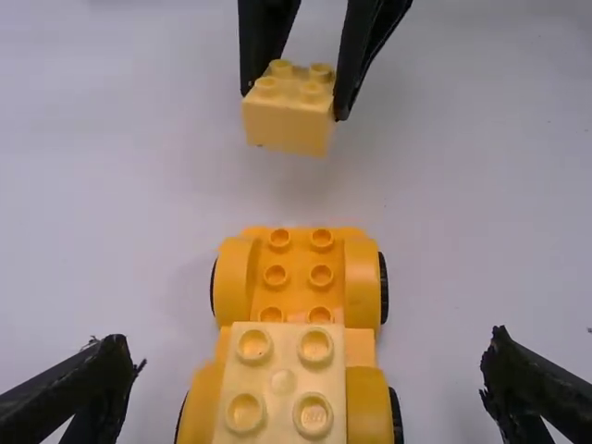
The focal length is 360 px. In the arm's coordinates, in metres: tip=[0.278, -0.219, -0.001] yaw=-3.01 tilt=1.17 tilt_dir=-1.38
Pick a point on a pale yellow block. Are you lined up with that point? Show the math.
Pale yellow block: at (282, 381)
Where the gripper would land, going straight down: (306, 358)
Gap right in the picture ≈ -0.006 m
Gap up in the picture ≈ -0.005 m
Picture right, in the arm's axes = (cos(yaw), sin(yaw)) = (cos(-3.01), sin(-3.01)) = (-0.991, -0.131)
Picture up, in the arm's axes = (-sin(yaw), cos(yaw)) = (0.131, -0.991)
Move = gap right × picture right + gap up × picture up = -0.006 × (-0.991, -0.131) + (-0.005) × (0.131, -0.991) = (0.005, 0.006) m
New position = tip + move = (0.278, -0.219) + (0.005, 0.006) = (0.283, -0.213) m
Distance to move = √(0.005² + 0.006²) = 0.008 m
Lined up (within 0.02 m)? 0.008 < 0.02, so yes
